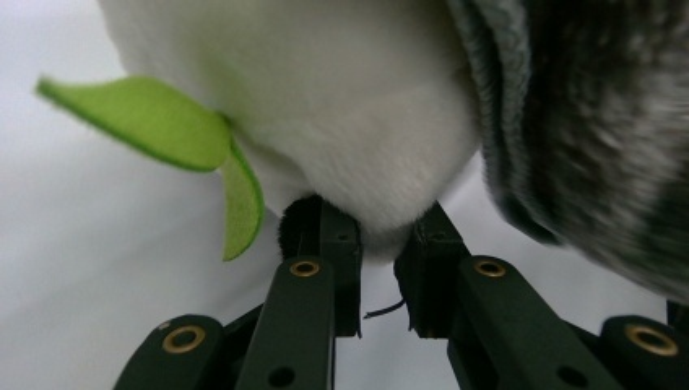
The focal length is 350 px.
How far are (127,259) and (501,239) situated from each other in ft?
0.688

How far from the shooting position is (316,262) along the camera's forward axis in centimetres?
7.1

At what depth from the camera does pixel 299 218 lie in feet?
0.346

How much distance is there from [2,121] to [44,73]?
0.097 feet

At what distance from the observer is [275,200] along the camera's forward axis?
11.5 centimetres

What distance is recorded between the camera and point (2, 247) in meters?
0.119

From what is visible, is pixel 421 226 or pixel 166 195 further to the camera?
pixel 166 195

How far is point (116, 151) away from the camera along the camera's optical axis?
0.152 meters

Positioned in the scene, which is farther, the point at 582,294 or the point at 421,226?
the point at 582,294

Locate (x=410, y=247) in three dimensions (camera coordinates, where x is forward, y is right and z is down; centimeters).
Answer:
(8.7, 1.6, 1.3)

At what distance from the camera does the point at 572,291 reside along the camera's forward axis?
0.781 ft

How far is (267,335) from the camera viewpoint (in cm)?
5.2

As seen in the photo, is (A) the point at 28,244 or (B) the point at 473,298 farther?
(A) the point at 28,244

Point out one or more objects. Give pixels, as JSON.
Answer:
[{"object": "grey cloth", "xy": [603, 137]}, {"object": "green felt leaf", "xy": [153, 132]}]

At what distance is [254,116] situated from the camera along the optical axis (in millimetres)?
88

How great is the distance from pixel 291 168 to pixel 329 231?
24mm

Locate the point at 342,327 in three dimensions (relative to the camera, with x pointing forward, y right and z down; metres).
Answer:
(0.079, -0.001, 0.029)
